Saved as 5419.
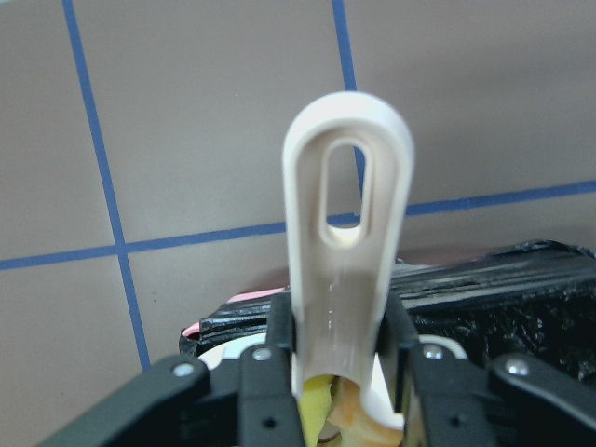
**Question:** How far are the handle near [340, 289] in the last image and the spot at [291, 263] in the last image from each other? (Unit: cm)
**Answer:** 2.1 centimeters

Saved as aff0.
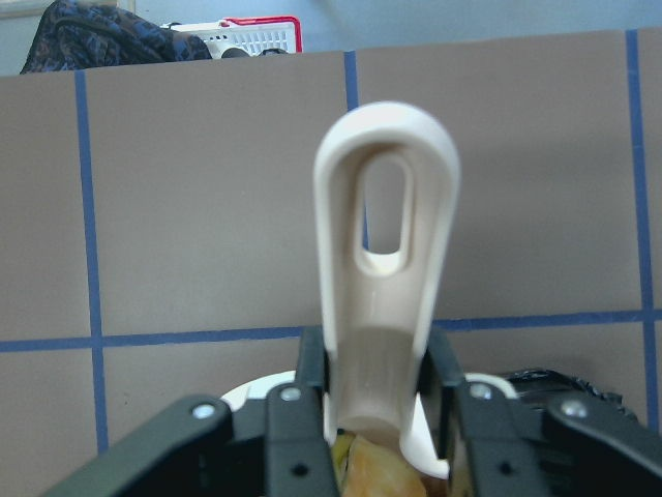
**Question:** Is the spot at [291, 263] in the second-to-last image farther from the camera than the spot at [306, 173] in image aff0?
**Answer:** Nope

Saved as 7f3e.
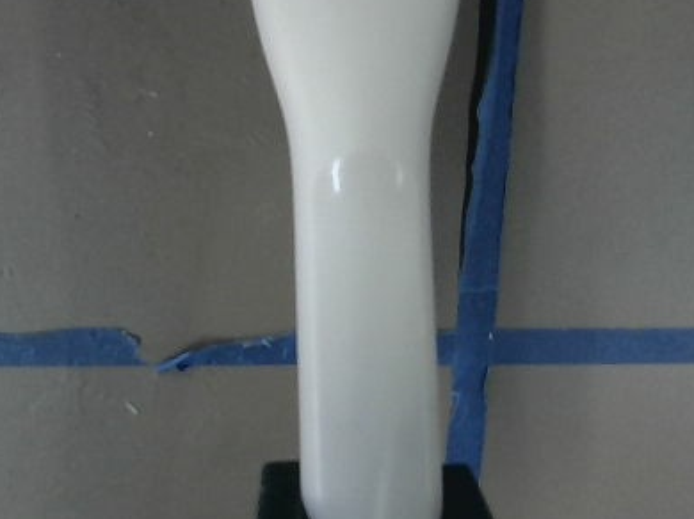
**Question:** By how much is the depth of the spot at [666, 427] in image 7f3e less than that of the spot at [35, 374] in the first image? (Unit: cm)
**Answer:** 19.4 centimeters

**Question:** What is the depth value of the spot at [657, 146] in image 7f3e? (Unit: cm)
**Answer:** 20.1 centimeters

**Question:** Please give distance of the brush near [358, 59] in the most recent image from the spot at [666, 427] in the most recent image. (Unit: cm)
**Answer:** 14.4 centimeters

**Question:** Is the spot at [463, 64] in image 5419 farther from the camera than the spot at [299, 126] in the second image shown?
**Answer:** Nope

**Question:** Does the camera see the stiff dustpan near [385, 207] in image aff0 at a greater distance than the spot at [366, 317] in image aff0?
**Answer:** Yep

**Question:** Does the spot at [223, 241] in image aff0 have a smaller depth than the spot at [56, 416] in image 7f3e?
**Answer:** Nope

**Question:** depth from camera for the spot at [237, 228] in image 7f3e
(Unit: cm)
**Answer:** 19.5 centimeters

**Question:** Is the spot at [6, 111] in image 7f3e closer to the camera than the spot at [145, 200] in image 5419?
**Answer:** Yep

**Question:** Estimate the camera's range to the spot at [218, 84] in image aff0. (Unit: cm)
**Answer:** 41.5 centimeters

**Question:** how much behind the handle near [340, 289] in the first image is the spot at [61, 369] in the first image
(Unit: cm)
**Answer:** 27.3 centimeters

